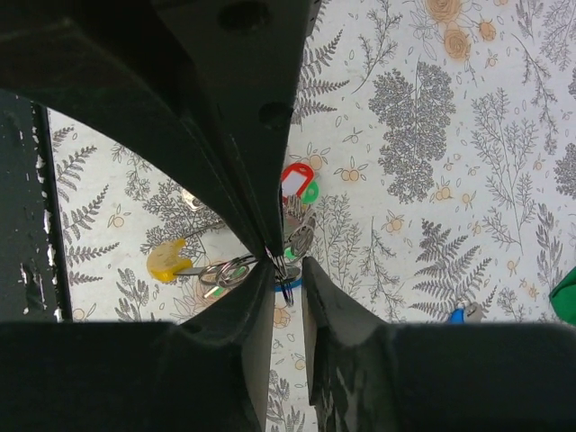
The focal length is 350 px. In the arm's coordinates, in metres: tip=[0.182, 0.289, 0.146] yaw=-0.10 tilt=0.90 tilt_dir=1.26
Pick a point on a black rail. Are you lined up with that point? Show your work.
Black rail: at (26, 226)
Spot straight below the gripper: (247, 242)
Gap right in the picture ≈ -0.155 m
Gap up in the picture ≈ 0.014 m
Picture right, in the arm's axes = (cos(yaw), sin(yaw)) = (cos(-0.10), sin(-0.10)) = (0.995, -0.100)
Picture up, in the arm's axes = (-sin(yaw), cos(yaw)) = (0.100, 0.995)
Move = gap right × picture right + gap up × picture up = -0.155 × (0.995, -0.100) + 0.014 × (0.100, 0.995) = (-0.153, 0.029) m
New position = tip + move = (0.182, 0.289) + (-0.153, 0.029) = (0.029, 0.318) m
Distance to move = √((-0.153)² + 0.029²) = 0.156 m
Lined up (within 0.02 m)? 0.156 ≥ 0.02, so no
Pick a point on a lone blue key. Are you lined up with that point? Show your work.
Lone blue key: at (456, 314)
Spot straight below the gripper: (247, 242)
Gap right in the picture ≈ 0.201 m
Gap up in the picture ≈ -0.073 m
Picture right, in the arm's axes = (cos(yaw), sin(yaw)) = (cos(-0.10), sin(-0.10)) = (0.995, -0.100)
Picture up, in the arm's axes = (-sin(yaw), cos(yaw)) = (0.100, 0.995)
Move = gap right × picture right + gap up × picture up = 0.201 × (0.995, -0.100) + (-0.073) × (0.100, 0.995) = (0.193, -0.093) m
New position = tip + move = (0.182, 0.289) + (0.193, -0.093) = (0.375, 0.196) m
Distance to move = √(0.193² + (-0.093)²) = 0.214 m
Lined up (within 0.02 m)? 0.214 ≥ 0.02, so no
